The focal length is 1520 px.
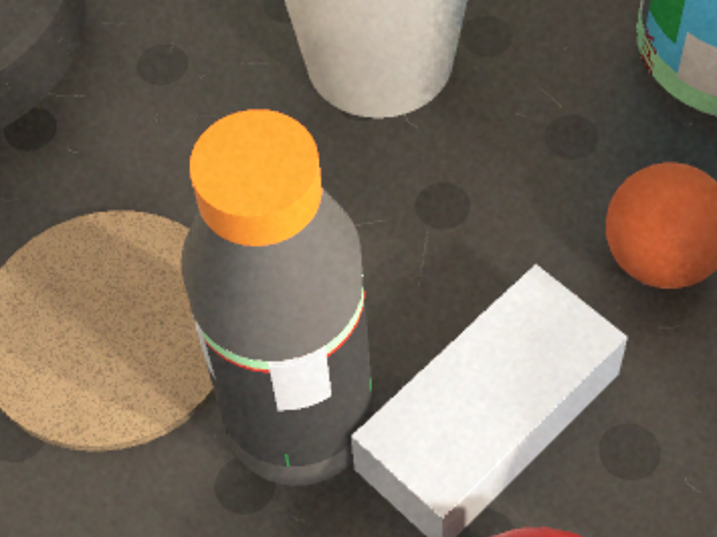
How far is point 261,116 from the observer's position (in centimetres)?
35.8

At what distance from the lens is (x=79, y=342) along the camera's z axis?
486 millimetres

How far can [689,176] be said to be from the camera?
467 mm

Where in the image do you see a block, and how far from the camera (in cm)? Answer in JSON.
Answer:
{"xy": [487, 404], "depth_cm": 44.5}

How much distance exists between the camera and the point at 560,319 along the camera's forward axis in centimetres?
45.8

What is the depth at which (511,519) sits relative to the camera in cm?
45.4

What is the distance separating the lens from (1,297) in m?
0.495

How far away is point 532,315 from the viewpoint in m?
0.459

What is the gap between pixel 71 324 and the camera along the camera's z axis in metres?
0.489
